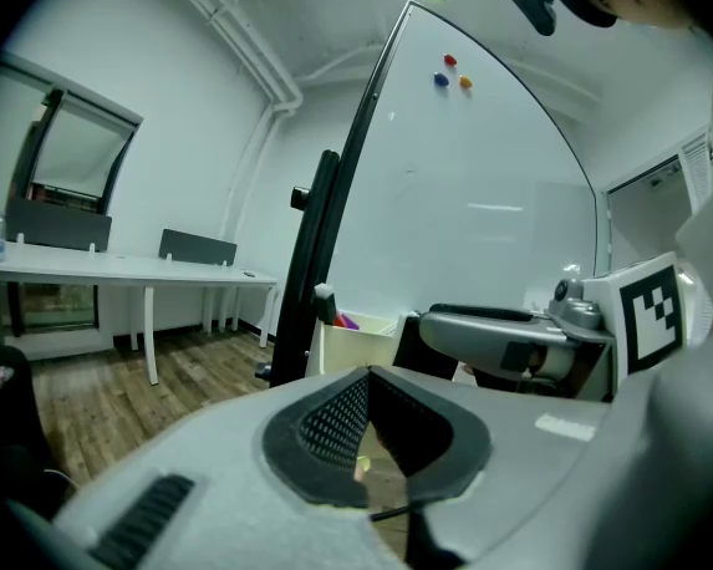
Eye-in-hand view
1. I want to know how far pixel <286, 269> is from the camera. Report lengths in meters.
1.901 meters
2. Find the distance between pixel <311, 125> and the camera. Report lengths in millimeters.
1745 millimeters
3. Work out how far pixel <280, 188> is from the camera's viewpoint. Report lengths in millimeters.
1858 millimeters
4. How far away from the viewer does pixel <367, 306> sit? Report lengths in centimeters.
21.9 centimeters
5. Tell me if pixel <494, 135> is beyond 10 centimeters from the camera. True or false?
true
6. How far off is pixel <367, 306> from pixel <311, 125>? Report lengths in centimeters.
248.9 centimeters
